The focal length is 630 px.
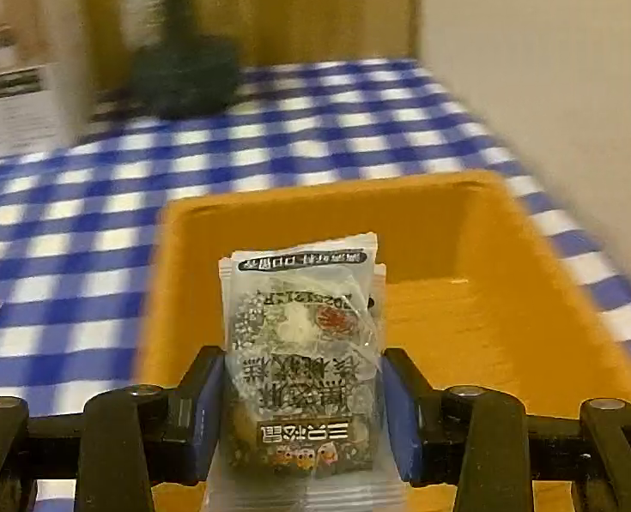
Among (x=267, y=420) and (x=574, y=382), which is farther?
(x=574, y=382)

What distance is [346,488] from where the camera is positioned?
0.423 feet

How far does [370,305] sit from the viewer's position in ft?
0.484

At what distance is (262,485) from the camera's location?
0.130m

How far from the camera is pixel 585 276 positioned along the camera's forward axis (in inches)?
16.08

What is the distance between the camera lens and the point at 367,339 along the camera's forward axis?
5.59 inches

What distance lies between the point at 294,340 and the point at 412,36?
69.9 centimetres

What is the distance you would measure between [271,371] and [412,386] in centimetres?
3.8

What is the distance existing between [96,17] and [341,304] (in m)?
0.655

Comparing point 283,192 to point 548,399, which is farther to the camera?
point 283,192

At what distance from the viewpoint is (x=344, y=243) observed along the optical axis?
0.523 feet

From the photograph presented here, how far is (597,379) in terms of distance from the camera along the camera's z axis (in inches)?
10.56

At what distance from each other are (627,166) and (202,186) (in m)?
0.338

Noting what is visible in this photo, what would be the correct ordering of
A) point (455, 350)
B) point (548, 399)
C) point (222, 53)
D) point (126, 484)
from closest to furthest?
point (126, 484)
point (548, 399)
point (455, 350)
point (222, 53)

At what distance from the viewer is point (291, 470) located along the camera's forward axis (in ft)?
0.428

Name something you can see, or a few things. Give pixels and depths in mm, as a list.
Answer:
- grey snack packet [301,353]: 141 mm
- orange tray [570,302]: 297 mm

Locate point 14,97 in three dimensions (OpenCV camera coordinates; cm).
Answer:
(-29.8, -15.4, 57.4)

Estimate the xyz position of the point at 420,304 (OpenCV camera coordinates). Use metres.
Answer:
(0.065, 0.030, 0.399)
